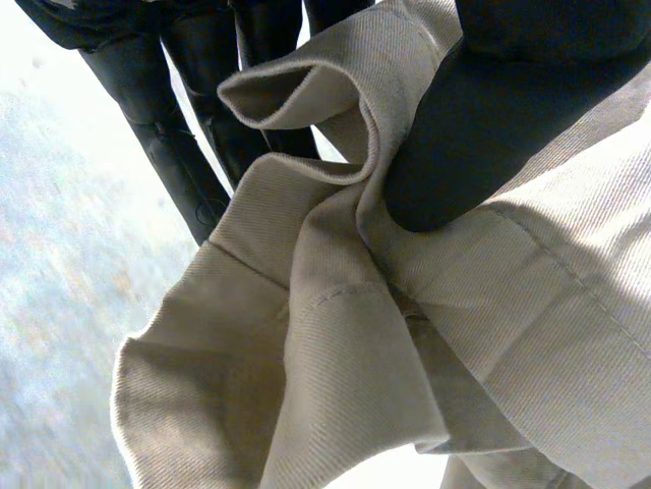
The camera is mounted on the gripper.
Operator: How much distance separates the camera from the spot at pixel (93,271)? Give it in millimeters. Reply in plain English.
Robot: The camera sees the spot at pixel (93,271) at a depth of 619 mm.
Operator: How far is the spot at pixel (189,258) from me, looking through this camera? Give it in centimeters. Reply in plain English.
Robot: The estimated depth of the spot at pixel (189,258) from the camera is 66.3 cm.
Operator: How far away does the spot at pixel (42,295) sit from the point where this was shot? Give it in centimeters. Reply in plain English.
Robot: Measured from the camera, the spot at pixel (42,295) is 59.7 cm away.
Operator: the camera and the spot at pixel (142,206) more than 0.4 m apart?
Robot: yep
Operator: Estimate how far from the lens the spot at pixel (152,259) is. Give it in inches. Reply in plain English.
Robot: Relative to the camera, the spot at pixel (152,259) sits at a depth of 25.4 in.
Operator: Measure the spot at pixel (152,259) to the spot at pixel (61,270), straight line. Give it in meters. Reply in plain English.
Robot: Straight-line distance, the spot at pixel (152,259) to the spot at pixel (61,270): 0.130 m.
